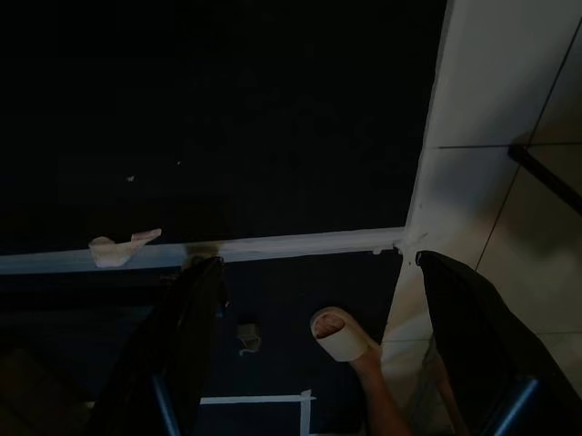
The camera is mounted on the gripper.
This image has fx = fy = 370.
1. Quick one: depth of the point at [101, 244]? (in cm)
61.5 cm
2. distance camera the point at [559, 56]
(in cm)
54.9 cm
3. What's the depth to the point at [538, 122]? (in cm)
60.5 cm
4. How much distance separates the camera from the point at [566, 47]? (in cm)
54.3 cm
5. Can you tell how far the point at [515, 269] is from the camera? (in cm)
79.4 cm
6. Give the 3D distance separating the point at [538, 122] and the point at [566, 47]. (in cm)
11.2 cm
